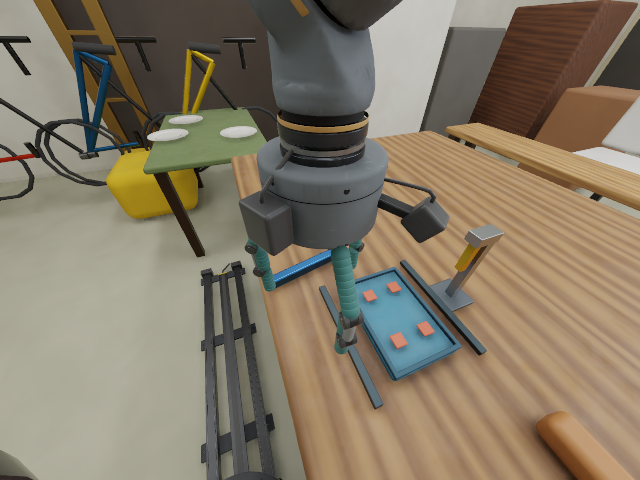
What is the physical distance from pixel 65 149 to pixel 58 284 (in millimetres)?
2041

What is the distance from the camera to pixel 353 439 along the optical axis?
0.325 metres

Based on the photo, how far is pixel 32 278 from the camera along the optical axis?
1578 mm

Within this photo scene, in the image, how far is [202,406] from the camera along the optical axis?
1.045m

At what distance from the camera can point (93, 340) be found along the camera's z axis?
1264 millimetres

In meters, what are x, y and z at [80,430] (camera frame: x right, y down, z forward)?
(-1.043, 0.830, 0.979)

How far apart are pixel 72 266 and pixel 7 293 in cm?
33.4

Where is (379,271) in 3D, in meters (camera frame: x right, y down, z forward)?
(0.138, 0.073, 0.520)

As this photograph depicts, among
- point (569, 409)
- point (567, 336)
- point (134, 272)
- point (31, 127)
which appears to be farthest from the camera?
point (31, 127)

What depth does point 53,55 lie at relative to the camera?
2135 mm

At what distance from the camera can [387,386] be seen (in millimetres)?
374

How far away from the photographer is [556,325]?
0.456m

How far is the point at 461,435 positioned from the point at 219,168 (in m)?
3.200

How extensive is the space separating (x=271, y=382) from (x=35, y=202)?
308.5 centimetres

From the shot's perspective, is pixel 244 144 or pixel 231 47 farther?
pixel 231 47

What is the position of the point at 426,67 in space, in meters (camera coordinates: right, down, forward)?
(1.090, -1.766, 2.299)

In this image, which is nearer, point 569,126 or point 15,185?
point 569,126

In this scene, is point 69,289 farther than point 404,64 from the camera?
No

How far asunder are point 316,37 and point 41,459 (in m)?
1.701

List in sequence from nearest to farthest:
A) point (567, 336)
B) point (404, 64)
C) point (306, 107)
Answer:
1. point (306, 107)
2. point (567, 336)
3. point (404, 64)

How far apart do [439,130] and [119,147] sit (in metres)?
3.541

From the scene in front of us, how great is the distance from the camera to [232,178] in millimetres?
2691

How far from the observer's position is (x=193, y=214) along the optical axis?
84.66 inches
